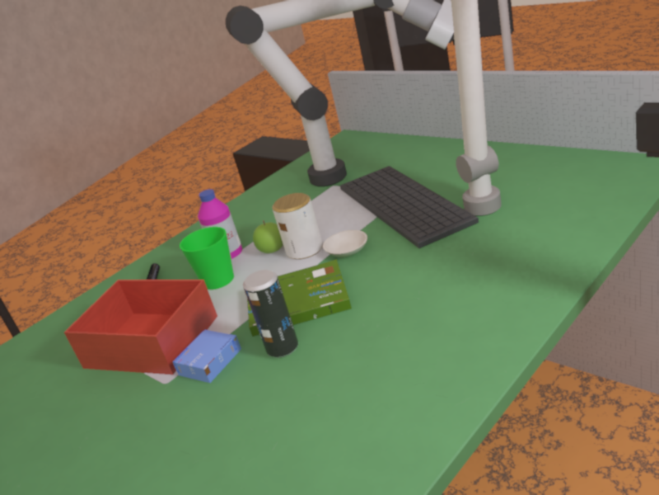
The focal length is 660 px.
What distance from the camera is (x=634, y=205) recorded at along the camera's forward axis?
116.5cm

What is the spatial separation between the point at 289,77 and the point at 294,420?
2.634 feet

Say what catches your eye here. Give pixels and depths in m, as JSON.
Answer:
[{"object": "can", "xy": [297, 225], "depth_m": 1.236}, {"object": "keyboard", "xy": [408, 206], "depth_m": 1.324}, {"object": "box", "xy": [310, 294], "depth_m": 1.122}, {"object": "bottle", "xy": [218, 219], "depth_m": 1.300}]

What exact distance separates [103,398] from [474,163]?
0.75 meters

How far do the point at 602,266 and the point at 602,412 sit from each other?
71.3 centimetres

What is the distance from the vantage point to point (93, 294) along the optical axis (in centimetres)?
135.1

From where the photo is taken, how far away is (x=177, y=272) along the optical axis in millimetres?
1349

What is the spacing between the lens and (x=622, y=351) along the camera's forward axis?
5.292 ft

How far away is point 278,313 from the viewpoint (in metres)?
0.99

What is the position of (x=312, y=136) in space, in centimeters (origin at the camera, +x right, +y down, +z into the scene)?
(-3.8, -25.2, 150.6)

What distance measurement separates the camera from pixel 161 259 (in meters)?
1.42

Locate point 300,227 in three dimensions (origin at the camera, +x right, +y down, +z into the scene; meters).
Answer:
(-0.055, -0.038, 1.238)

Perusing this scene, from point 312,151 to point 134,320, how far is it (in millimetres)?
571

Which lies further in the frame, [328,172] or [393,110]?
[393,110]

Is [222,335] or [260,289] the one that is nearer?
[260,289]

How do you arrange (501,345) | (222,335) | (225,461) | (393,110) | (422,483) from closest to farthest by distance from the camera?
(422,483)
(225,461)
(501,345)
(222,335)
(393,110)

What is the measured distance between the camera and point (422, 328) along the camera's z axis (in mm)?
1006

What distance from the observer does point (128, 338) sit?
1040 millimetres
